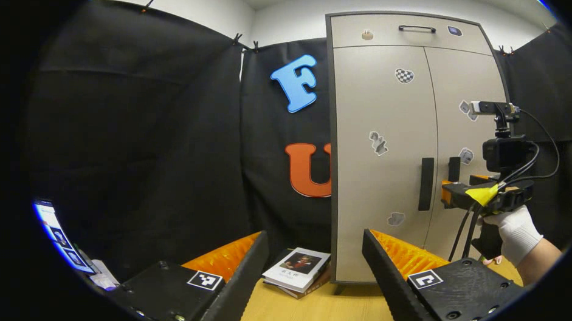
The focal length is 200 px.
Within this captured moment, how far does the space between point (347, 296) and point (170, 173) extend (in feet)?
3.340

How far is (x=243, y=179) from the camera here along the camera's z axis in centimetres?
123.6

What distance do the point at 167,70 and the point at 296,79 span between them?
774 mm

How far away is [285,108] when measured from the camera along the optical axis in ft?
3.750

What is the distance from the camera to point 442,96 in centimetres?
35.9

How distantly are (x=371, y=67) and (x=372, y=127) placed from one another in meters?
0.194

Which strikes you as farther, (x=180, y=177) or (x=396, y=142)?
(x=180, y=177)

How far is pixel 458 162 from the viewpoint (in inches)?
13.57

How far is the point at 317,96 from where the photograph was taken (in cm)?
107.0

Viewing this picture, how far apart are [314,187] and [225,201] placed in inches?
21.13

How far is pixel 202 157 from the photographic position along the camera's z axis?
0.996 m

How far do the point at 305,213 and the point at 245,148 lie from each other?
0.593 meters

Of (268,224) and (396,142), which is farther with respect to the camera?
(268,224)

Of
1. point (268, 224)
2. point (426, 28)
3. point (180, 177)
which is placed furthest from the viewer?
point (268, 224)

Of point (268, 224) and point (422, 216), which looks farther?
point (268, 224)

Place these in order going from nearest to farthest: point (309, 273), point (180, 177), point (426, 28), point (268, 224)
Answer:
point (426, 28) → point (309, 273) → point (180, 177) → point (268, 224)

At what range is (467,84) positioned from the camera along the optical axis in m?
0.312

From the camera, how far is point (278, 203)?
3.987ft

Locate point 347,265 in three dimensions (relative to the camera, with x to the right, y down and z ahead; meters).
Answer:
(0.181, 0.396, 0.529)

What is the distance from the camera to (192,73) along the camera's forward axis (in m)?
0.900

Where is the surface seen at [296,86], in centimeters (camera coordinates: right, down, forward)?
(5.4, -50.8, 110.2)

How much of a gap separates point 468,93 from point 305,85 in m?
0.913

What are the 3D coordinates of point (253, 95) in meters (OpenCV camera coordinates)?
(-0.220, -0.469, 1.184)
